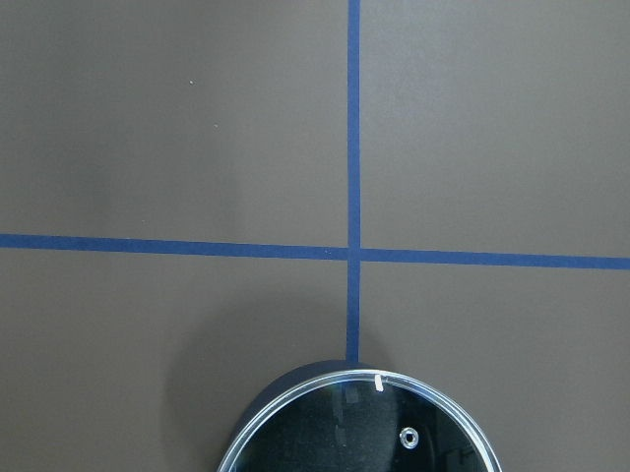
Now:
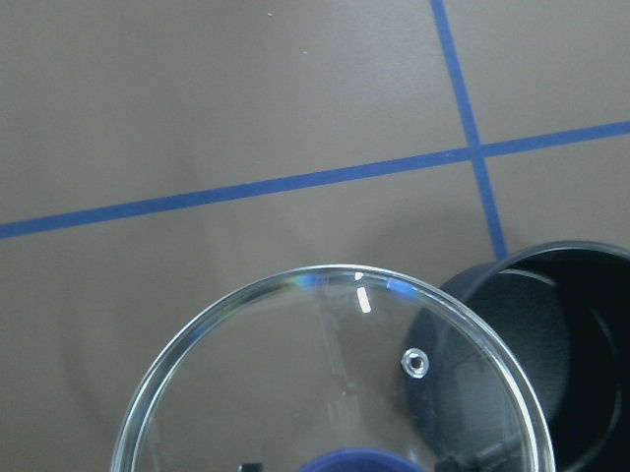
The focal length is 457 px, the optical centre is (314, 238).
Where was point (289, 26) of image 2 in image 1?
[208, 96]
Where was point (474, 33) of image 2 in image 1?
[381, 142]
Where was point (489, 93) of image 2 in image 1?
[381, 201]
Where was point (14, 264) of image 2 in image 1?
out of view
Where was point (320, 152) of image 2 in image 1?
[206, 223]
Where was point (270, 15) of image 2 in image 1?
[191, 81]
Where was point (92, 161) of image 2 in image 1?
out of view
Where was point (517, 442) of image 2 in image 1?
out of view
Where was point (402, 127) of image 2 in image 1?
[290, 215]
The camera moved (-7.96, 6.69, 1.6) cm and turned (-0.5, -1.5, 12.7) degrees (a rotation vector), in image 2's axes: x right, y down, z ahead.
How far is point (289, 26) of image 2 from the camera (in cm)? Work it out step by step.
In image 1: (208, 96)
Lens distortion: small
Without the rotation = (208, 96) rotated by (0.5, 1.5, -12.7) degrees = (191, 118)
Disparity in x = 191 - 289 = -98 px
Pixels from centre = 191 - 314 = -123 px
Depth = (focal length * move right - pixels from centre * move ahead) / disparity = (457 * (-7.96) - (-123) * 1.6) / (-98) = (-3637.72 - (-196.8)) / (-98) = -3440.92 / (-98) = 35.1 cm
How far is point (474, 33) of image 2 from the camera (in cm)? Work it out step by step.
In image 1: (381, 142)
Lens distortion: small
Without the rotation = (381, 142) rotated by (0.5, 1.5, -12.7) degrees = (370, 124)
Disparity in x = 370 - 474 = -104 px
Pixels from centre = 370 - 314 = 56 px
Depth = (focal length * move right - pixels from centre * move ahead) / disparity = (457 * (-7.96) - 56 * 1.6) / (-104) = (-3637.72 - 89.6) / (-104) = -3727.32 / (-104) = 35.8 cm
